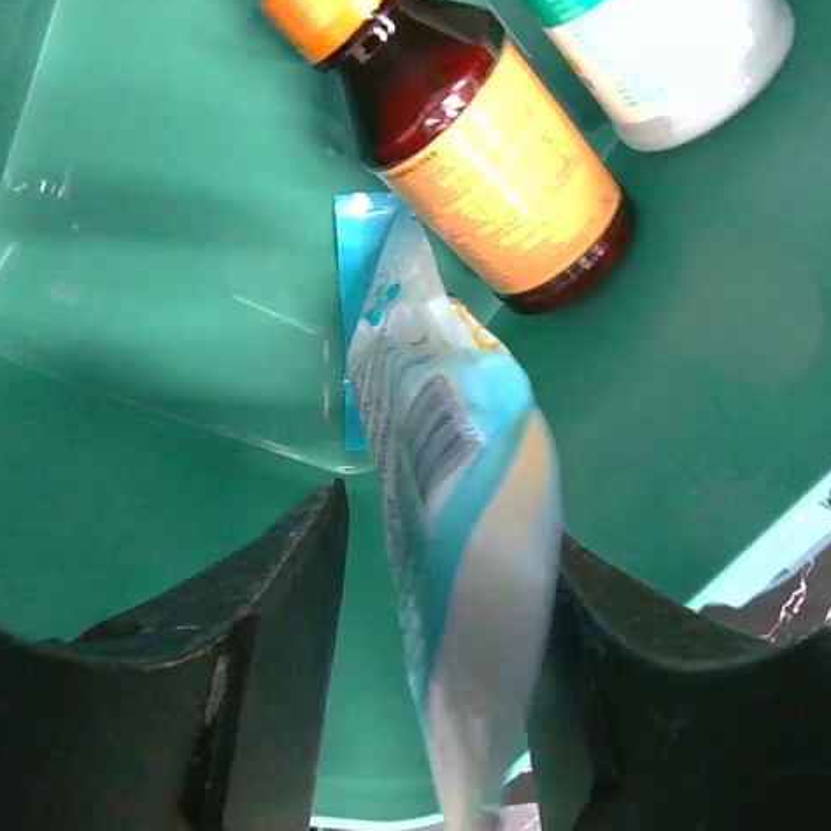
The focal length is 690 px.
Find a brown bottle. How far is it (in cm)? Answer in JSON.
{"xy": [461, 128], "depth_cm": 14.5}
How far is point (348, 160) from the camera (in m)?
0.190
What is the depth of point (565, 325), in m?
0.196
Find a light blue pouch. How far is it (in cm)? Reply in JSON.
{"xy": [456, 432], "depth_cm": 9.9}
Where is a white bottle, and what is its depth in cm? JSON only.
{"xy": [672, 60], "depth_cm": 14.6}
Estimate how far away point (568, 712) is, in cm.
8.3
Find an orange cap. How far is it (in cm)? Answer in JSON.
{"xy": [316, 20], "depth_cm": 13.7}
